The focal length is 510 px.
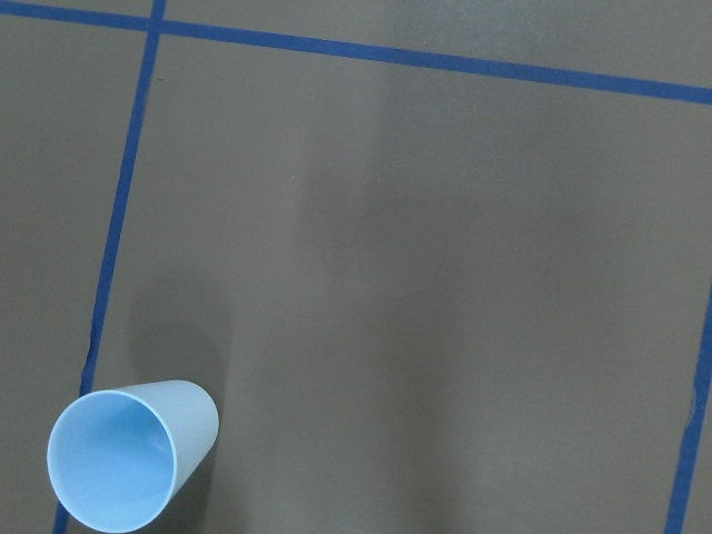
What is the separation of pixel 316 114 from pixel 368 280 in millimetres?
121

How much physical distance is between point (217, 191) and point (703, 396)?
344mm

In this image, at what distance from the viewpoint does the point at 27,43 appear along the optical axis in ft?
1.26

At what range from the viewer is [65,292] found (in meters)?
0.38

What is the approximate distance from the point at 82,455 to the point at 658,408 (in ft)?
1.16

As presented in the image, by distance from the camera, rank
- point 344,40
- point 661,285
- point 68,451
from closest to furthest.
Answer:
1. point 68,451
2. point 661,285
3. point 344,40

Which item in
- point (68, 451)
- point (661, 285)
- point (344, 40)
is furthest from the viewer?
point (344, 40)

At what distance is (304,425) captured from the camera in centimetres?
35.0

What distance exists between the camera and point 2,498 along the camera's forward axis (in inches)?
14.96

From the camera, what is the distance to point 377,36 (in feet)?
1.15

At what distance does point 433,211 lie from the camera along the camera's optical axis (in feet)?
1.12

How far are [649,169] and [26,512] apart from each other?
0.50 m

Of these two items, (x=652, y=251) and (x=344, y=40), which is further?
(x=344, y=40)

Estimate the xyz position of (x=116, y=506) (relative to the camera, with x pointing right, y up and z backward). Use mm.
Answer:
(-139, -140, -297)

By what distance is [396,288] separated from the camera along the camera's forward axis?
1.129ft

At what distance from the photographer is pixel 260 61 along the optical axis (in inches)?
14.16

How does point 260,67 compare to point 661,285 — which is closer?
point 661,285

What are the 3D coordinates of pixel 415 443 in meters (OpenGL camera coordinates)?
(0.039, -0.118, -0.340)

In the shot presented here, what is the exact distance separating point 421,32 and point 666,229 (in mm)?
204

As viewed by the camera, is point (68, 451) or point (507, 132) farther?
point (507, 132)

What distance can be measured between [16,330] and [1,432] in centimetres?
7.7

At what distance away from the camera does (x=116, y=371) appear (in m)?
0.37

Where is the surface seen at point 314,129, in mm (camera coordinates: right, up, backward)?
(-29, 94, -354)
